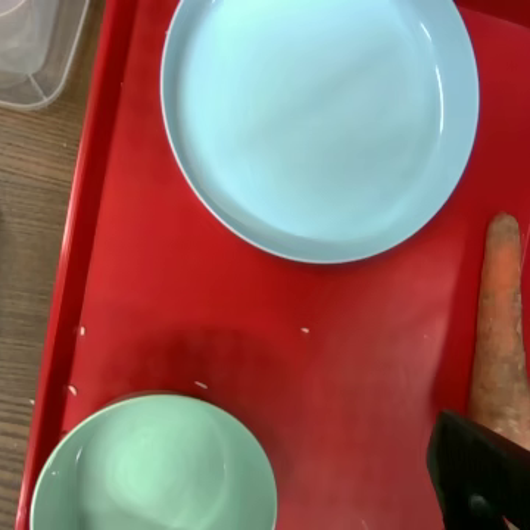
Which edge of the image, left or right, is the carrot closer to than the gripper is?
right

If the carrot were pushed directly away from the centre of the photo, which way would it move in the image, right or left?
right

